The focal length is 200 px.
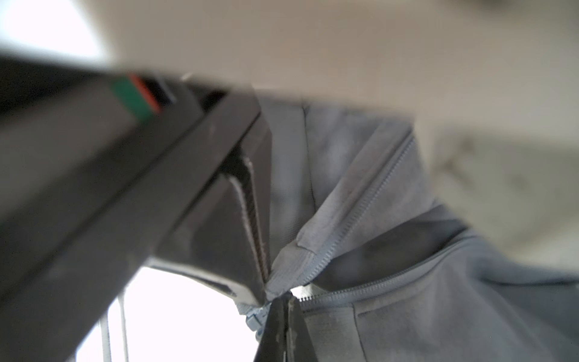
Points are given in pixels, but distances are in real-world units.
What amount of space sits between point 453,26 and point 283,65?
2.6 cm

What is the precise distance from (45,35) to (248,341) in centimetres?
22.7

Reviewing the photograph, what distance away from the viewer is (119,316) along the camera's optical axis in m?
0.19

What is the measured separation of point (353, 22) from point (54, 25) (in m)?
0.04

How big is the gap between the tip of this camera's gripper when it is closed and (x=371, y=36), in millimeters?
97

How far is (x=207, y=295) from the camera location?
194 mm

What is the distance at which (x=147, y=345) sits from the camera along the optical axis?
187 millimetres

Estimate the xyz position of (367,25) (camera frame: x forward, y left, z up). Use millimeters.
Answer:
(30, -13, 23)

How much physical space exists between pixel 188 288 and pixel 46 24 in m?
0.20

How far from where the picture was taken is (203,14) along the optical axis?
0.096 ft

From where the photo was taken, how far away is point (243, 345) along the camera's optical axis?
194mm

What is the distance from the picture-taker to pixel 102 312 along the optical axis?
0.03 meters

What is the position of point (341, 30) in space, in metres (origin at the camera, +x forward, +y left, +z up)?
(0.030, -0.009, 0.023)

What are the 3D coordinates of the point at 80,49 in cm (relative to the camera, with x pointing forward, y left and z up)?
(2.9, 2.9, 1.9)

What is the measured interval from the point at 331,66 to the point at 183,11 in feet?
0.07

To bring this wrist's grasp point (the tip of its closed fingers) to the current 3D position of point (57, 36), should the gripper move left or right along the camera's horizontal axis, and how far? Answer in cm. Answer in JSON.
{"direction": "left", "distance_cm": 3.0}

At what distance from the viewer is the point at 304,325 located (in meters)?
0.07

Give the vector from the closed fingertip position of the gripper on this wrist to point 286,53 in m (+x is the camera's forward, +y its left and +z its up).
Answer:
(-0.063, -0.002, 0.070)

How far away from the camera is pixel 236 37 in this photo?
30 mm

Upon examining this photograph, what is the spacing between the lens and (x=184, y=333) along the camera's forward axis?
19.0cm
